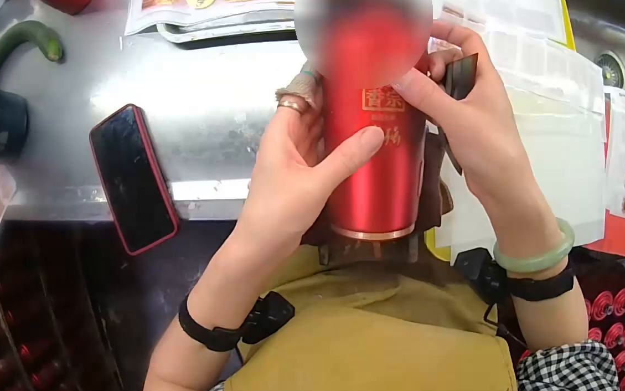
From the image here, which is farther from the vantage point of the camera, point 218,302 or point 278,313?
point 278,313

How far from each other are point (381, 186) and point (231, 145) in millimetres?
183

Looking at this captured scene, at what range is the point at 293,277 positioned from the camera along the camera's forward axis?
462 mm

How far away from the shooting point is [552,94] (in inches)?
13.24

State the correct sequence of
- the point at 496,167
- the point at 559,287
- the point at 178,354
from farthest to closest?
1. the point at 178,354
2. the point at 559,287
3. the point at 496,167

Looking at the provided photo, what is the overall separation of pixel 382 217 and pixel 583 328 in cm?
24.3

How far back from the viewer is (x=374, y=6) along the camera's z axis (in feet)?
0.782

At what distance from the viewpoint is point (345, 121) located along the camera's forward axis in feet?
0.815

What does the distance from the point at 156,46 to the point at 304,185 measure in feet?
0.969

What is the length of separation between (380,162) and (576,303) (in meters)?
0.232

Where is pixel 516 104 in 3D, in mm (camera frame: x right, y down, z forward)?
(240, -109, 342)

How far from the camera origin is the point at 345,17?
243 mm

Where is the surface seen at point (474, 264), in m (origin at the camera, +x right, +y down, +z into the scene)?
(0.143, 0.062, 0.275)

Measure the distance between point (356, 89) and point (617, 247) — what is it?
0.461 meters

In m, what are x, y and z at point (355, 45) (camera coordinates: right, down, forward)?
(0.031, -0.115, 0.243)

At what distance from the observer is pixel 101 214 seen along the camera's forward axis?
0.376 meters

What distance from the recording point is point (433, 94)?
20.7 cm

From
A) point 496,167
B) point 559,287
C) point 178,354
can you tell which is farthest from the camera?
point 178,354

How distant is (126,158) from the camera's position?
0.356m

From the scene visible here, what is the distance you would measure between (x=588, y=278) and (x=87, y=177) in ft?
3.972

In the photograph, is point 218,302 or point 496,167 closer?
point 496,167

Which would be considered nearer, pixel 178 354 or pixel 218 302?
pixel 218 302

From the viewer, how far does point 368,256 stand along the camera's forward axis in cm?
35.4
